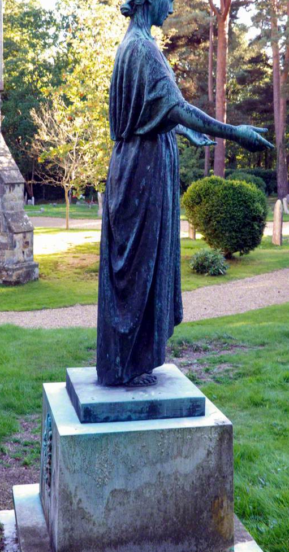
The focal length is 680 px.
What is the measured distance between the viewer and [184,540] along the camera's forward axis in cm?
344

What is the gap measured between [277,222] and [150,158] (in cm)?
1814

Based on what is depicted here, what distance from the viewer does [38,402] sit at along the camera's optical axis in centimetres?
639

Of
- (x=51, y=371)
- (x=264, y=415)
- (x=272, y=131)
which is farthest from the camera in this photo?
(x=272, y=131)

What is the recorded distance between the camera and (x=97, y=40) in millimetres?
19475

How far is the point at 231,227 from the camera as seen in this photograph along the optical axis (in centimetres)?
1717

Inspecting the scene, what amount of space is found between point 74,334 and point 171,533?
6.03m

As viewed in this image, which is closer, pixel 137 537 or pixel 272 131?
pixel 137 537

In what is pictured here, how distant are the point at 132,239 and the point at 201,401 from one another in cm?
90

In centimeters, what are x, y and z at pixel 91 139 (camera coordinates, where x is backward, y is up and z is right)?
(-2071, 416, -161)

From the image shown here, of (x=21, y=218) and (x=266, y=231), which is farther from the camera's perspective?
(x=266, y=231)

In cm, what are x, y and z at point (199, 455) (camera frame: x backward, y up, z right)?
(-340, -90, 27)

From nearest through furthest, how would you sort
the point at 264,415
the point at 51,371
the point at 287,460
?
the point at 287,460 < the point at 264,415 < the point at 51,371

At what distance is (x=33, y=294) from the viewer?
1419 centimetres

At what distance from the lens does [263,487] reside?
175 inches

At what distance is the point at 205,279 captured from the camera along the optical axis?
52.5 ft

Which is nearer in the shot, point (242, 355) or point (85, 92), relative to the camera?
point (242, 355)

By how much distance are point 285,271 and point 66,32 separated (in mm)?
29581

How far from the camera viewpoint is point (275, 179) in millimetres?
40633

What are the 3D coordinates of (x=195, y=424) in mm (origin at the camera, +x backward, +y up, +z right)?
(-3401, -741, 257)

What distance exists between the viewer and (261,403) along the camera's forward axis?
20.9 feet

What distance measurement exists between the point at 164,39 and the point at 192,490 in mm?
24776

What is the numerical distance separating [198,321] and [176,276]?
765 cm
